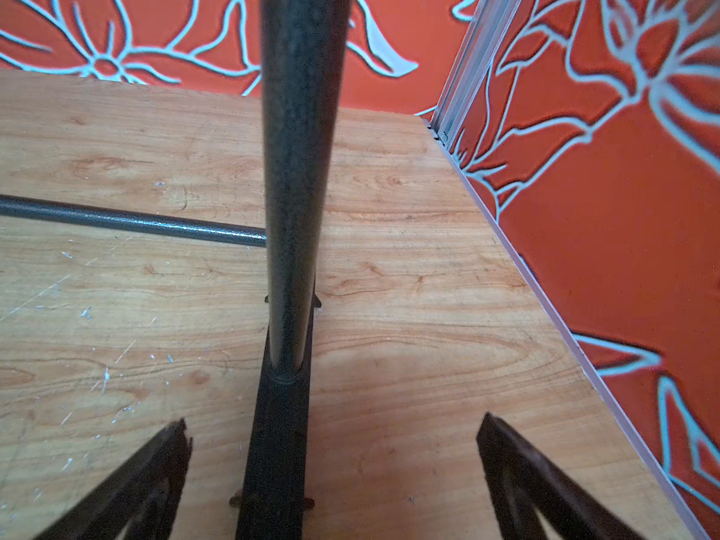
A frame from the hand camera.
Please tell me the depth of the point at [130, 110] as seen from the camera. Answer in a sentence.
The point at [130, 110] appears at a camera distance of 295mm.
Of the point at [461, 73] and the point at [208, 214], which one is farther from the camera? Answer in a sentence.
Seen from the camera, of the point at [208, 214] and the point at [461, 73] the further one is the point at [461, 73].
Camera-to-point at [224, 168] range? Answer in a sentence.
The distance between the lens and the point at [224, 168] is 274mm.
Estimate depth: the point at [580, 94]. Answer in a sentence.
From the lens, the point at [580, 94] is about 303mm away.
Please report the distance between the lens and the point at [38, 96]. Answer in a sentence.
The point at [38, 96] has a depth from the camera of 273mm.
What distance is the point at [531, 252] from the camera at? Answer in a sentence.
Along the camera's viewing axis, the point at [531, 252] is 352mm out.
